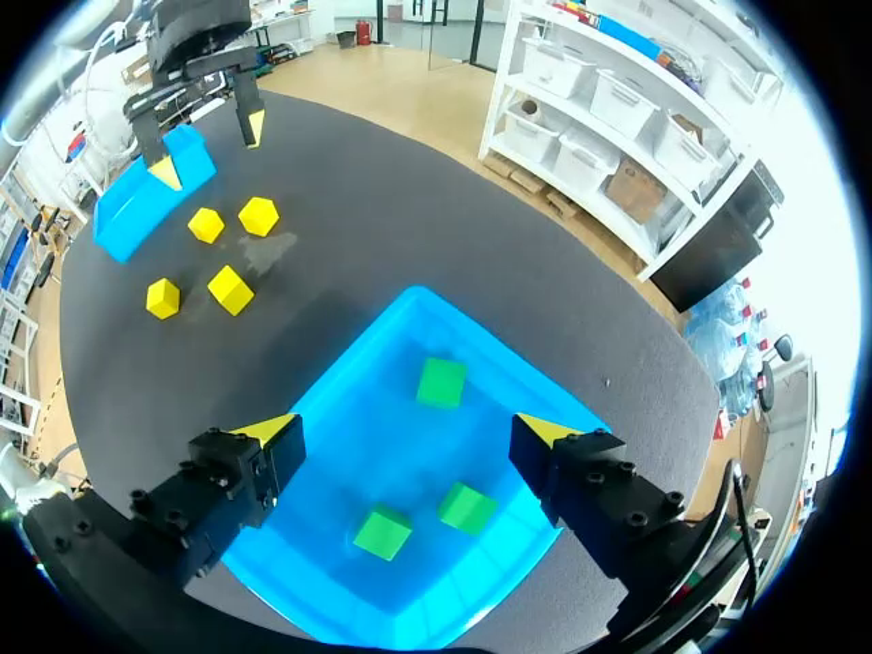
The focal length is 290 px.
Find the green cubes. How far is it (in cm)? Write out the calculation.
Pixel: (439, 382)
Edge pixels: (436, 406), (448, 360)
Apparent size = √((448 − 436)² + (406 − 360)²) = 48 px
True size ≈ 3.4 cm
Distance = focal length × true size / apparent size = 290 × 3.4 / 48 = 20.5 cm
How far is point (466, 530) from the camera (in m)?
0.15
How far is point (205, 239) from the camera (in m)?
0.26
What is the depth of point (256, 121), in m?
0.20
